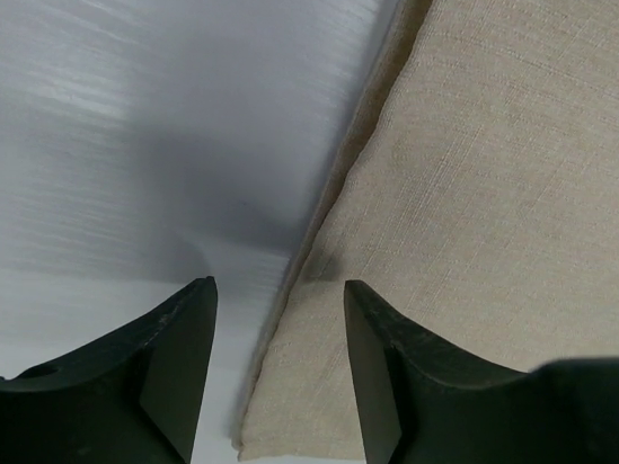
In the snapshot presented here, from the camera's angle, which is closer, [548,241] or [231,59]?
[231,59]

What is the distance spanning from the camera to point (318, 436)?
0.21m

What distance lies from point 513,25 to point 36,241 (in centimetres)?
15.6

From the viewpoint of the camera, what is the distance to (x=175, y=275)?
151mm

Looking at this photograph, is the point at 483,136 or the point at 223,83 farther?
the point at 483,136

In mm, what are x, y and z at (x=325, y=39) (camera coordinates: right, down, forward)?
(4, -52, 119)

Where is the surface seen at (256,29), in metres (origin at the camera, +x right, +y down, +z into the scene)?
(-0.014, -0.053, 0.115)

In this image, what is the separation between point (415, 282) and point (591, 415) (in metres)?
0.14

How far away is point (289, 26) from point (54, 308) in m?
0.12

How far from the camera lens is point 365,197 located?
0.15 m

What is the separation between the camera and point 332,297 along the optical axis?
16.8 cm

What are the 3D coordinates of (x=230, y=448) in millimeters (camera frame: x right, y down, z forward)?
(-37, 102, 204)

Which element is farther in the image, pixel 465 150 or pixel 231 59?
pixel 465 150

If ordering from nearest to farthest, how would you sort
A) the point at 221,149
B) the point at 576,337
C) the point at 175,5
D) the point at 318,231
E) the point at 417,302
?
1. the point at 175,5
2. the point at 221,149
3. the point at 318,231
4. the point at 417,302
5. the point at 576,337

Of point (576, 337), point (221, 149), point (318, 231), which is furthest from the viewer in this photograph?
point (576, 337)

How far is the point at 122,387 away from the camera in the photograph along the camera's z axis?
2.71 inches

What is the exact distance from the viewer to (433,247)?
0.16 m

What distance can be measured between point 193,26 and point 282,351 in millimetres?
121

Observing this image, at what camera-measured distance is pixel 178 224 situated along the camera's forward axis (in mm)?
141

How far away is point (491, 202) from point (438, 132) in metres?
0.04

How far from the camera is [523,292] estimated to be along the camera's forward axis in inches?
7.14

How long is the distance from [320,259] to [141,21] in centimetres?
9.1

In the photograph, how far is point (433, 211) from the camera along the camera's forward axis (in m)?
0.15
